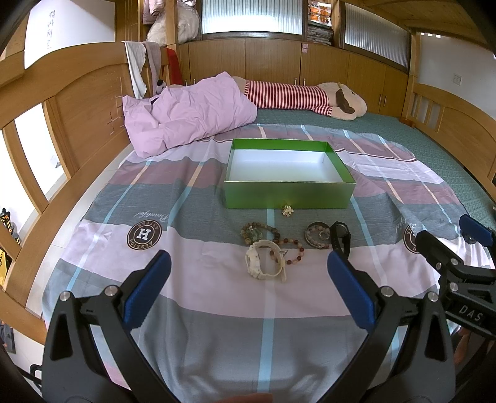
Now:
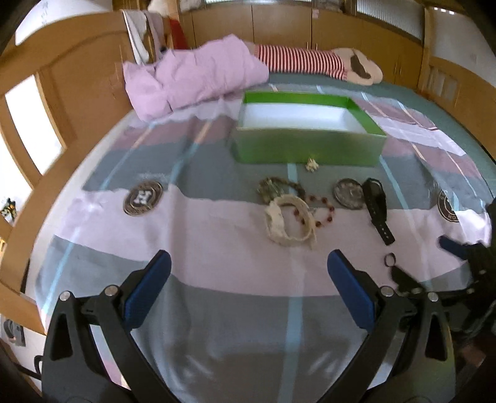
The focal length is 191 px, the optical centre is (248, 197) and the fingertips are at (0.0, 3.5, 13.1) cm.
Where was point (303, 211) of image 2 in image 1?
[277, 253]
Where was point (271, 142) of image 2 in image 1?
[254, 190]
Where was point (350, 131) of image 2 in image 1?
[323, 181]
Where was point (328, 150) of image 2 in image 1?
[303, 197]
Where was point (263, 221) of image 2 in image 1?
[245, 260]
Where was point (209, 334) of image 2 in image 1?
[202, 347]
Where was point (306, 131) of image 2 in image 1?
[284, 182]
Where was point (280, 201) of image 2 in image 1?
[258, 245]
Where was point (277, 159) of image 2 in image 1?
[258, 205]
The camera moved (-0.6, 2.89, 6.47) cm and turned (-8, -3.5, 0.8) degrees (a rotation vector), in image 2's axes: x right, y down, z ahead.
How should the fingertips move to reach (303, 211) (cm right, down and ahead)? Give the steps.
In image 1: (277, 253)
Lens distortion: too large to triangulate
Depth by eye ≈ 24.8 cm
Right of the camera ≈ 7.4 cm
Down from the camera ≈ 2.0 cm
Offset = (right, down, depth) - fingertips = (7.4, 2.0, 24.8) - (0.0, 3.5, 13.1) = (7.4, -1.5, 11.7) cm
Would closing now pinch that exact spot? no
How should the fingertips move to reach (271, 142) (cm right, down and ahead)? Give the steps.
In image 1: (254, 190)
Lens distortion: too large to triangulate
Depth by eye ≈ 30.1 cm
Right of the camera ≈ 3.8 cm
Down from the camera ≈ -8.9 cm
Offset = (right, down, depth) - fingertips = (3.8, -8.9, 30.1) - (0.0, 3.5, 13.1) = (3.8, -12.4, 17.0) cm
Would closing now pinch that exact spot? no
